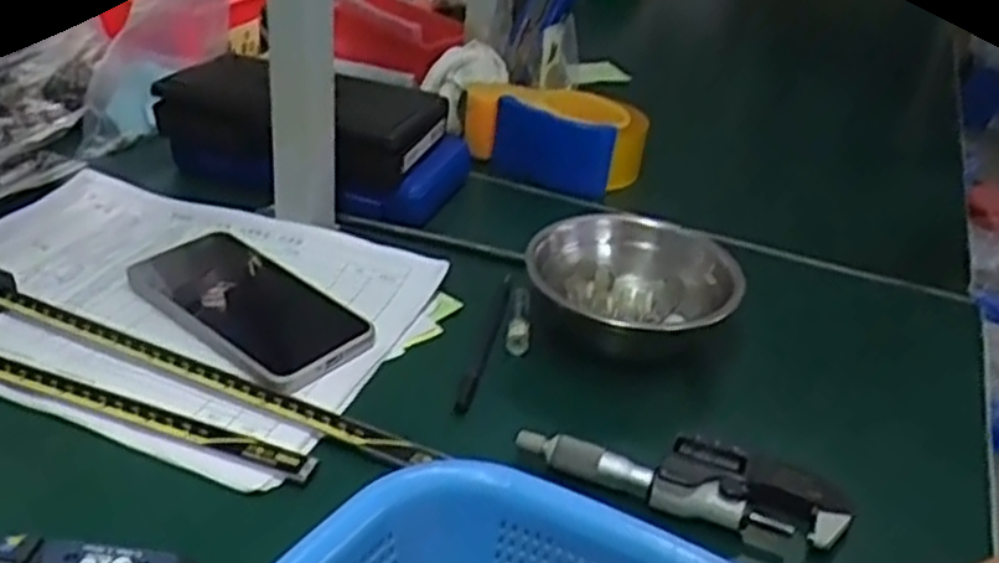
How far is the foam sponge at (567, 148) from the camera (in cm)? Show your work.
Edges: (463, 115), (644, 153)
Real size across the line of sight: about 15.0 cm
Size in pixels = sqrt((644 - 463)^2 + (153 - 115)^2) = 185 px
Focal length: about 920 px
Distance from the camera = focal length * real size / size in pixels = 920 * 15.0 / 185 = 74.6 cm
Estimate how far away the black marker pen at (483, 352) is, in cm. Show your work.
Edges: (512, 274), (456, 414)
Real size across the line of sight: about 9.1 cm
Size in pixels = sqrt((512 - 456)^2 + (414 - 274)^2) = 151 px
Distance from the camera = focal length * real size / size in pixels = 920 * 9.1 / 151 = 55.4 cm
